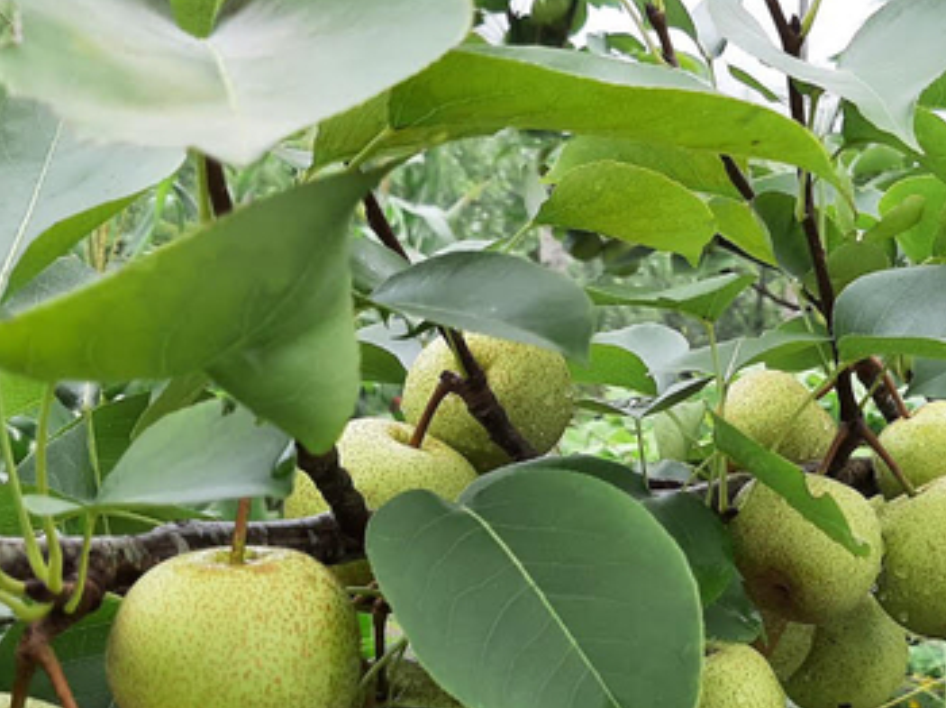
In this image, the depth of the green leaf near 566,104 is roughly three hundred seventy-six millimetres.
In this image, the depth of the spot at pixel 582,585 is roughly four hundred thirty-one millimetres.
In this image, the depth of the spot at pixel 633,563 is roughly four hundred twenty-five millimetres.
